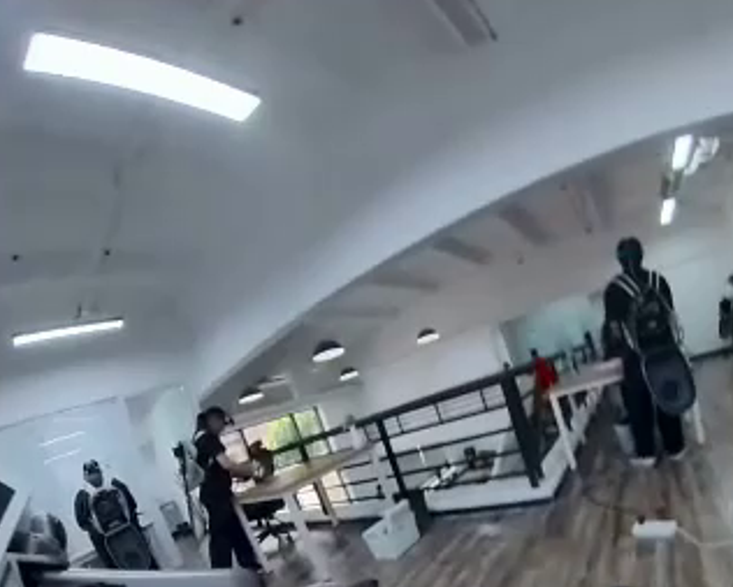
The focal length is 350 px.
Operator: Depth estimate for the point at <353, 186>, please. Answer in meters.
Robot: 3.415 meters.
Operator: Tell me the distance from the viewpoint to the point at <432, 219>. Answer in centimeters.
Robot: 283.3 centimeters.
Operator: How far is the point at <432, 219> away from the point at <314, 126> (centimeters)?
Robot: 165.0 centimeters.
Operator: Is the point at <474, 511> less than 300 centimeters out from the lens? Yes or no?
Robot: Yes.
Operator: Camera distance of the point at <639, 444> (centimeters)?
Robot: 186.8 centimeters.
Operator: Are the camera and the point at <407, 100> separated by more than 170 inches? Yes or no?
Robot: No.
